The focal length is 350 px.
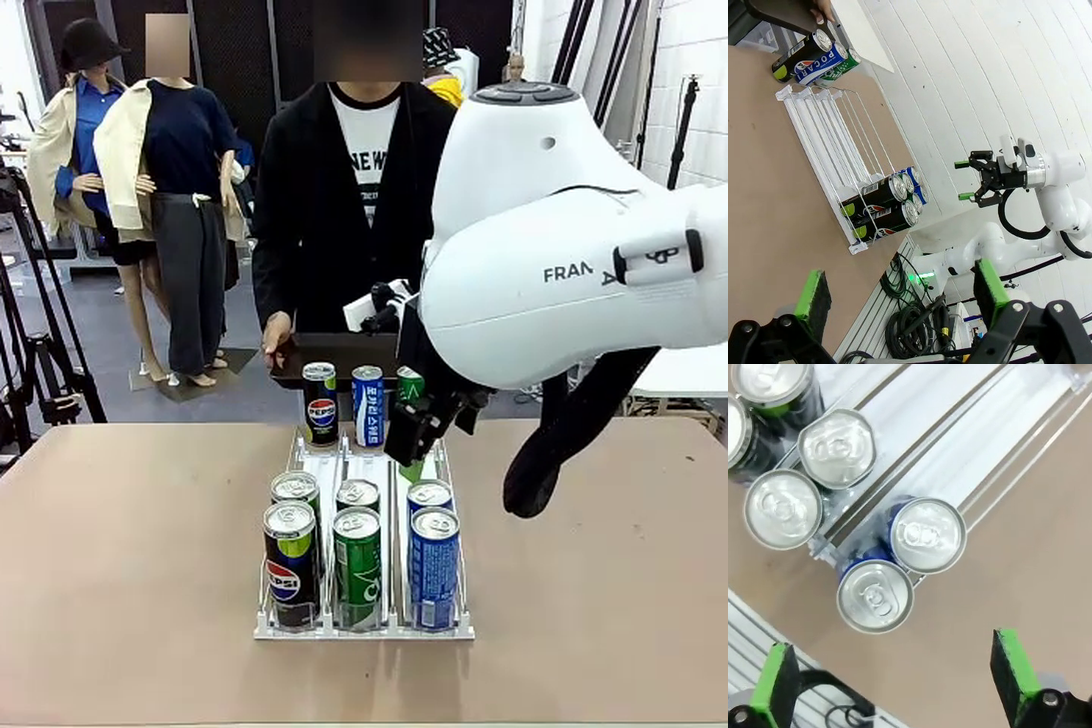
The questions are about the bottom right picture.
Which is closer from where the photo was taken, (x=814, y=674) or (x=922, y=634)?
(x=922, y=634)

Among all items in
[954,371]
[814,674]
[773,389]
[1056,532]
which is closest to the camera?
[773,389]

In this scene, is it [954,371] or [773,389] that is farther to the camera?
[954,371]

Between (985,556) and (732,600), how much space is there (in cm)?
37.6

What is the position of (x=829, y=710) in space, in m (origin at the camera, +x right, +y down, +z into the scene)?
(-0.133, 0.269, 0.519)

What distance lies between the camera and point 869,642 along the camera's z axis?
37.7 cm

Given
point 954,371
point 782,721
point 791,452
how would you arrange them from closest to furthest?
1. point 782,721
2. point 791,452
3. point 954,371

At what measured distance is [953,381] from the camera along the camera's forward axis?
35.2cm

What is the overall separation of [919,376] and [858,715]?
509 mm

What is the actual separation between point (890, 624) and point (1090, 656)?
0.356 metres

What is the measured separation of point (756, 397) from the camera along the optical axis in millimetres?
193

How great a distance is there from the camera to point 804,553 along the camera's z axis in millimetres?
355

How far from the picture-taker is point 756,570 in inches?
13.67

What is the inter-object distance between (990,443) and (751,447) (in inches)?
10.04

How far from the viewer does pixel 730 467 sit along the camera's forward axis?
20.2 cm

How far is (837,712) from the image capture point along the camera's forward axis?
1.734ft

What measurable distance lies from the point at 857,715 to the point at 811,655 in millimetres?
230

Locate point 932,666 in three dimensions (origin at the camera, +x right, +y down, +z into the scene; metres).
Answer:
(0.026, 0.142, 0.394)

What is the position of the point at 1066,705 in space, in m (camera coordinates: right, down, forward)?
(0.048, 0.049, 0.092)

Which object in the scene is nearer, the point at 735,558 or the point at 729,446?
the point at 729,446

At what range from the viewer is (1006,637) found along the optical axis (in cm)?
13.2

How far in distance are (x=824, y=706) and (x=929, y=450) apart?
432 mm

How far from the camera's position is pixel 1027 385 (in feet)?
1.209
